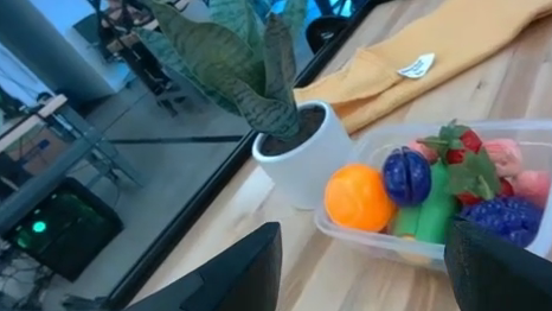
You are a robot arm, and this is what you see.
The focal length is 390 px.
distance, fingertips to the orange toy fruit located at [359, 205] (inches) = 7
finger-to-white pot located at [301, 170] gap (inches) = 10
